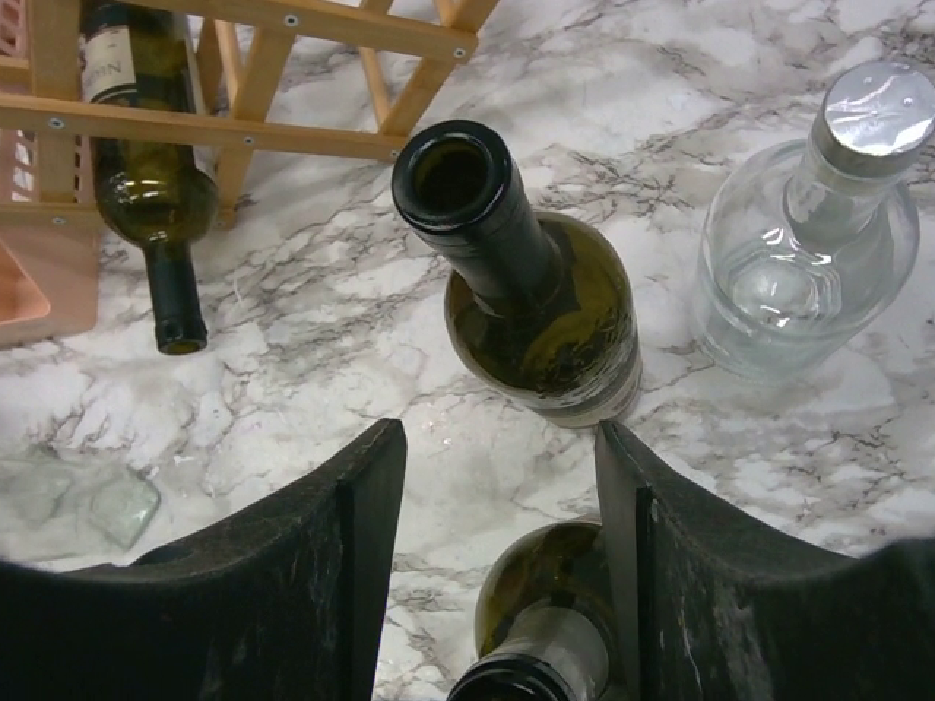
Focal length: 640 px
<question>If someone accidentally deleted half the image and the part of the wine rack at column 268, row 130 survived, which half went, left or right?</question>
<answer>right</answer>
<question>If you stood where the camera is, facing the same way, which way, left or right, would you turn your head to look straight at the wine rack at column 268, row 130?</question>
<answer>left</answer>
